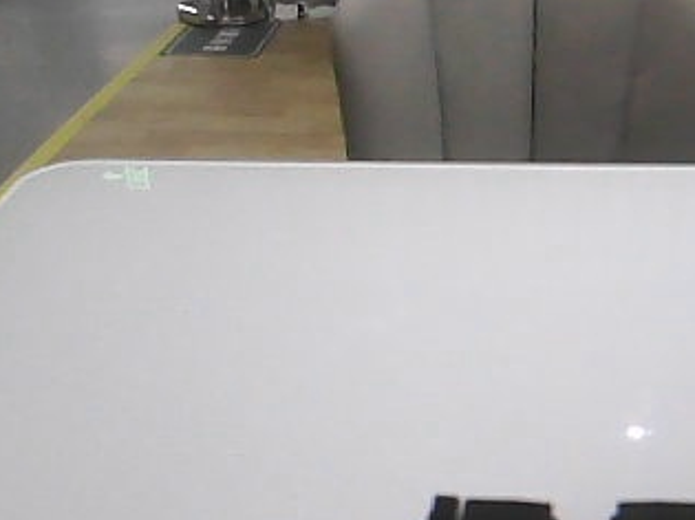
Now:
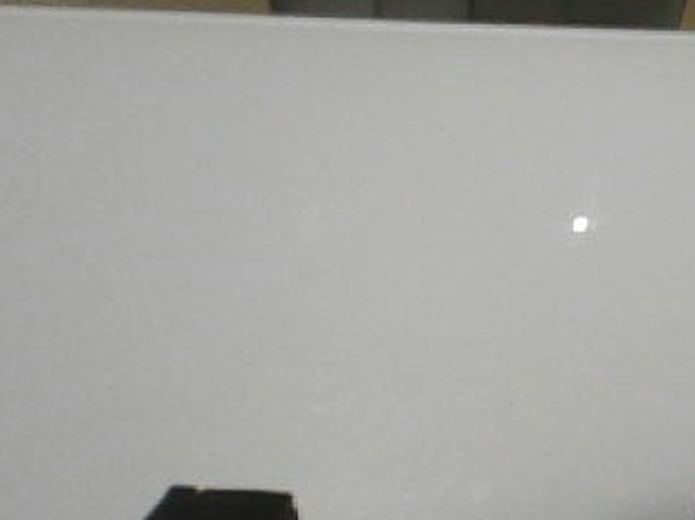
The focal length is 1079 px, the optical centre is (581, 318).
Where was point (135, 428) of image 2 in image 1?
[250, 461]
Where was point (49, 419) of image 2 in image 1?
[174, 455]
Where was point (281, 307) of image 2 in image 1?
[377, 371]
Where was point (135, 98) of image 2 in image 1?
[246, 221]
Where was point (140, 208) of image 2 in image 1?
[251, 300]
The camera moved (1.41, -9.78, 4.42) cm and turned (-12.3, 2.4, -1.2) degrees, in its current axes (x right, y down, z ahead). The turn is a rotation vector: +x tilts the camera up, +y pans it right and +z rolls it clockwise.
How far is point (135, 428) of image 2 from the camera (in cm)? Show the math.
Same point in image 1: (250, 461)
Lens distortion: small
Without the rotation = (250, 461) rotated by (12.3, -2.4, 1.2) degrees = (201, 221)
Shift in y = 221 - 428 = -207 px
Pixels from centre = 221 - 318 = -97 px
Depth = (focal length * move down - pixels from centre * move ahead) / shift = (1079 * (-9.78) - (-97) * 4.42) / (-207) = (-10552.62 - (-428.74)) / (-207) = -10123.88 / (-207) = 48.9 cm
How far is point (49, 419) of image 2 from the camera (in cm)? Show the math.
Same point in image 1: (174, 455)
Lens distortion: small
Without the rotation = (174, 455) rotated by (12.3, -2.4, 1.2) degrees = (122, 214)
Shift in y = 214 - 419 = -205 px
Pixels from centre = 214 - 318 = -104 px
Depth = (focal length * move down - pixels from centre * move ahead) / shift = (1079 * (-9.78) - (-104) * 4.42) / (-205) = (-10552.62 - (-459.68)) / (-205) = -10092.94 / (-205) = 49.2 cm
